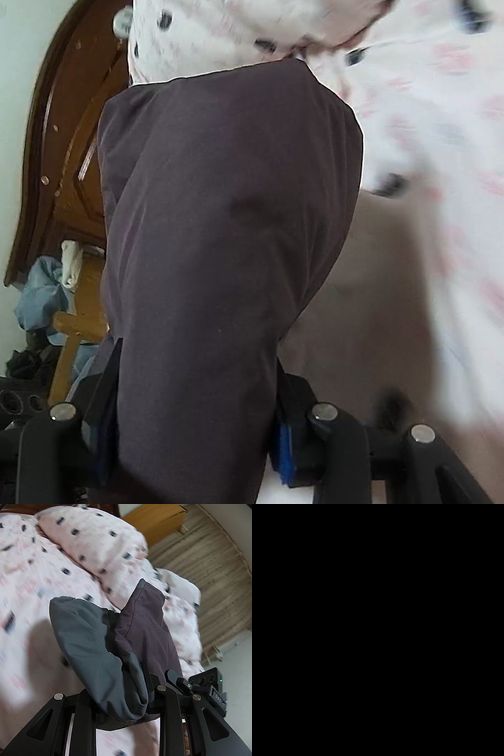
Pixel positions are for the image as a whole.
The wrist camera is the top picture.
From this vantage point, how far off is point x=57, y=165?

Around 42.0 in

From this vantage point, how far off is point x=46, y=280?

Around 36.4 in

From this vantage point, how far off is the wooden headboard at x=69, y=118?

Around 40.8 in

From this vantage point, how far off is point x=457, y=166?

Around 6.6 in

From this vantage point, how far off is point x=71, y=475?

Around 2.3 in

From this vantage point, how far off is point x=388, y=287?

Around 7.4 in

